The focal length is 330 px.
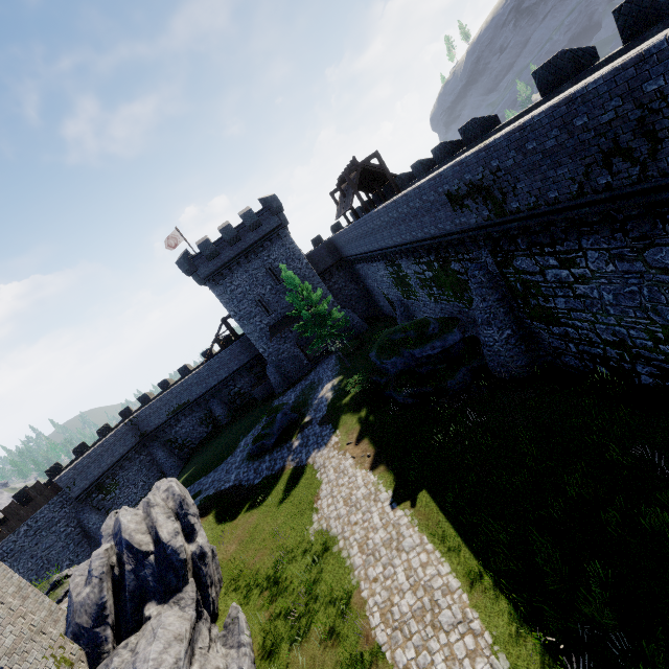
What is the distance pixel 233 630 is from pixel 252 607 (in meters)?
1.24

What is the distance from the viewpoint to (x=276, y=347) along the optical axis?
36.3 metres

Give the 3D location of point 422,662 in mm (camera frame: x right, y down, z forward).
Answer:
(2399, 8901, 9086)

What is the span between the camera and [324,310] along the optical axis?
27.1 meters

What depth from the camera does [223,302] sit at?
34531 mm

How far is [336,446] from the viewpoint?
20.6m

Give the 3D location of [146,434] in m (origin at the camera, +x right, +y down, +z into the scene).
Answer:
(-21.49, 11.43, 38.31)

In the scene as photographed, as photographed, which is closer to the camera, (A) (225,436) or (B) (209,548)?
(B) (209,548)

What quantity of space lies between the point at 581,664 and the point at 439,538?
16.5 feet

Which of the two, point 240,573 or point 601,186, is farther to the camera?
point 240,573

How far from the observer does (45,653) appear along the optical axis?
9281 mm

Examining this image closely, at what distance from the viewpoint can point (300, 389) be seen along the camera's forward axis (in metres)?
33.2

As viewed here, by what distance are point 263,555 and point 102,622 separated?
661 cm

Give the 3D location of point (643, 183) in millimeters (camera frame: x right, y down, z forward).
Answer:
(6792, -3321, 7355)

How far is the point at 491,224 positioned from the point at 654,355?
6.68 meters

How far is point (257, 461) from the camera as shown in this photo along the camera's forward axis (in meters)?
24.6

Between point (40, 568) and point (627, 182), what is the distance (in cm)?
4676

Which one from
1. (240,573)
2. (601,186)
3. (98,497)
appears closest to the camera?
(601,186)

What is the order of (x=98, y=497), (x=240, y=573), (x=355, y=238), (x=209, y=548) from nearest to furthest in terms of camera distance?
(x=209, y=548)
(x=240, y=573)
(x=355, y=238)
(x=98, y=497)

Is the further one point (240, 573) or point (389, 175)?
point (389, 175)

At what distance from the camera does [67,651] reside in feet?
32.5

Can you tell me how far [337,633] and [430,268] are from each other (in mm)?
18071

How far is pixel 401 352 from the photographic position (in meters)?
20.7
